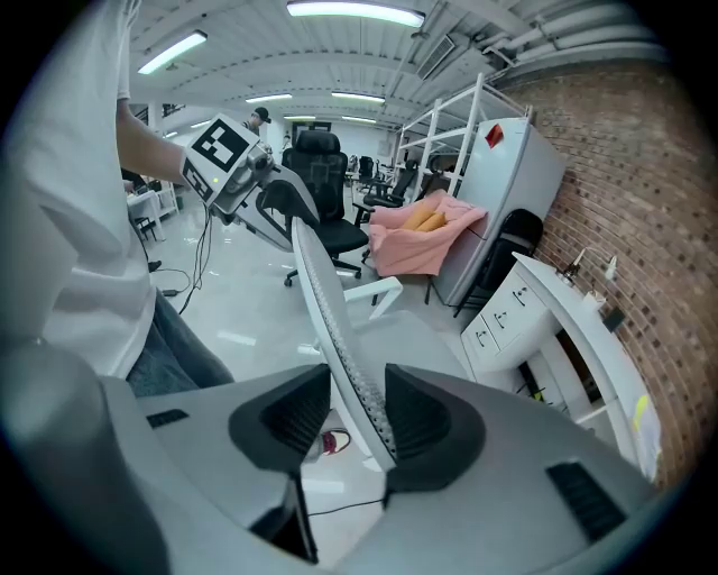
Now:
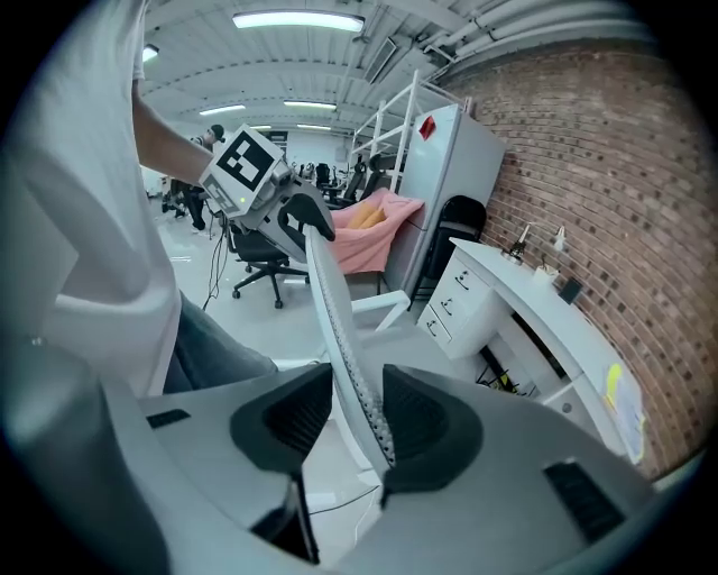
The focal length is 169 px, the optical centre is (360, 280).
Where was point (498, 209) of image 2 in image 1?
[554, 226]
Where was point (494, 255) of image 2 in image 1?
[549, 274]
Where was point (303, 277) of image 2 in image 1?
[353, 272]
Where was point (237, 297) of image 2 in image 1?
[289, 285]
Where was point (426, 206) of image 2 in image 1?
[489, 215]
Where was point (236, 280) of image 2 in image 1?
[286, 268]
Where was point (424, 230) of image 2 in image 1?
[484, 240]
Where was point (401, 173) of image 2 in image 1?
[461, 177]
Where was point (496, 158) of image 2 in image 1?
[556, 175]
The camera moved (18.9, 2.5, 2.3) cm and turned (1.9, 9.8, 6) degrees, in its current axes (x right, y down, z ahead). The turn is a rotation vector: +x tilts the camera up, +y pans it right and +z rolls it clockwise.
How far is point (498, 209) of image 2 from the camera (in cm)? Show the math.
Match in image 1: (554, 226)
Lens distortion: too large to triangulate
Depth ≈ 105.2 cm
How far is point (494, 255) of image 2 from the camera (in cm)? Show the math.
Match in image 1: (549, 274)
Lens distortion: too large to triangulate
Depth ≈ 83.0 cm
